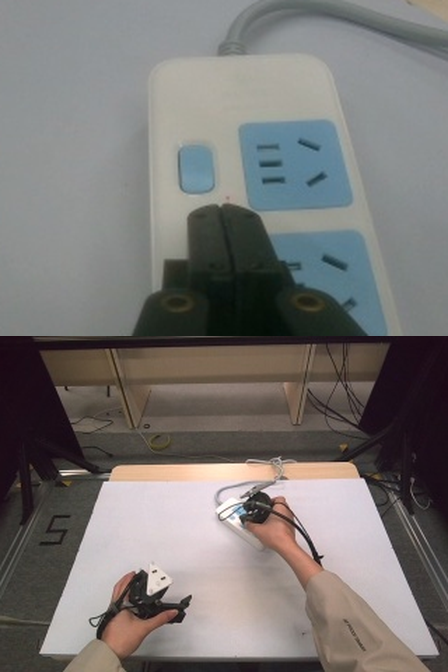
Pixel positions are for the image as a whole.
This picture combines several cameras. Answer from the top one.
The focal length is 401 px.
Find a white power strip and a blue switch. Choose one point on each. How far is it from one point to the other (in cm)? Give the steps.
White power strip: at (256, 92), depth ≈ 14.8 cm
Blue switch: at (195, 168), depth ≈ 13.5 cm
Difference in the image plane ≈ 3.7 cm
Depth difference = 14.8 - 13.5 = 1.3 cm
Total distance = √(difference in the image plane² + depth difference²) = √(3.7² + 1.3²) = 3.9 cm
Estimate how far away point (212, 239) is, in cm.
8.7
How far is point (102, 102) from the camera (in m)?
0.183
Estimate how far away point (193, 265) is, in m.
0.079
